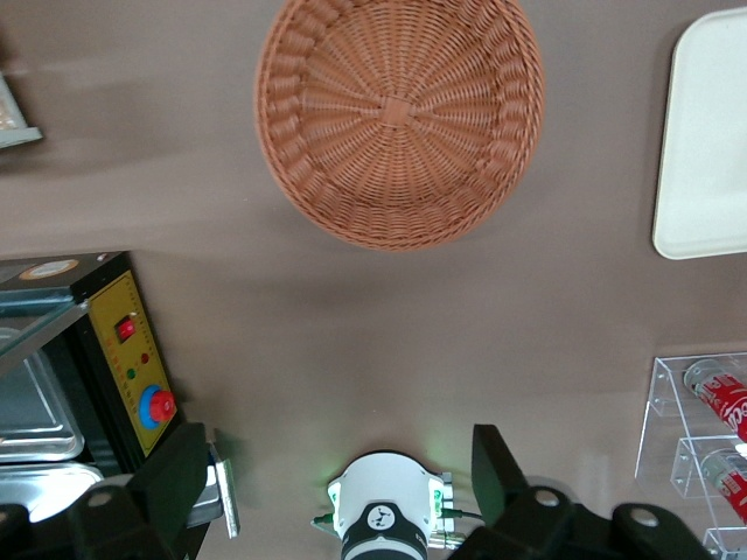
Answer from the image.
What is the depth gap between the gripper fingertips and the basket seen at [400, 117], along the approach direction only, in millimetres? A rough figure will do. Answer in a sentence.
Answer:
I'd say 371 mm.
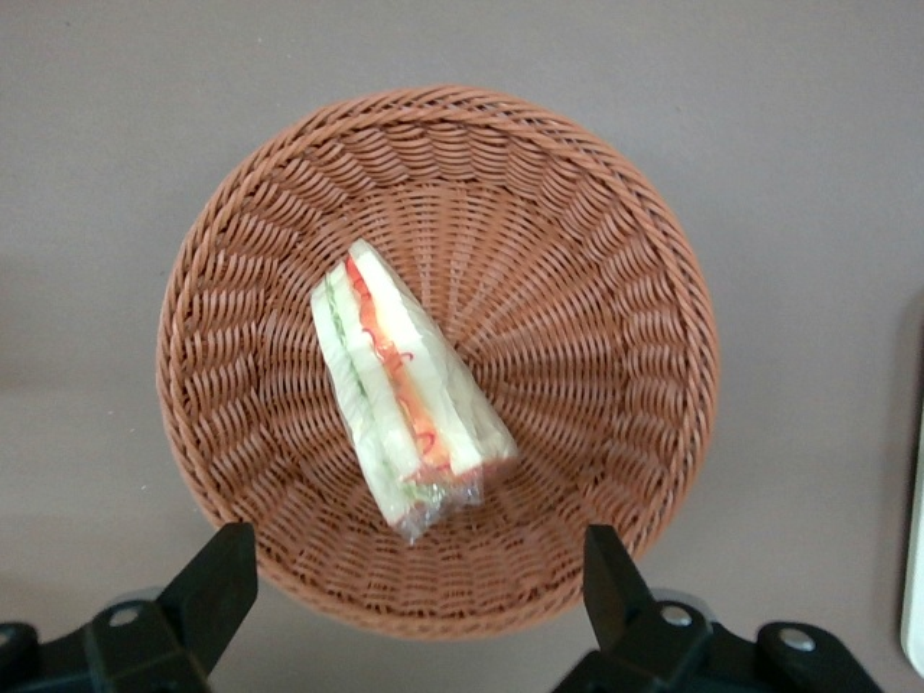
What is the depth gap between the gripper fingertips and the sandwich, along the approach direction only, in millimetres? A rough figure will do. Answer in a sentence.
Answer:
I'd say 84 mm.
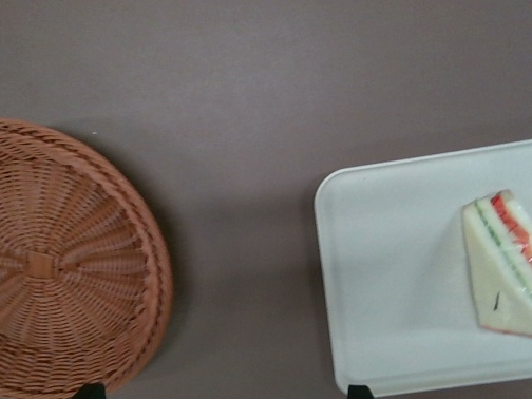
What is the depth gap between the gripper fingertips and the reddish-brown basket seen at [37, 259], along the approach direction only, in millimetres? A rough figure will do. Answer in a sentence.
Answer:
I'd say 277 mm.
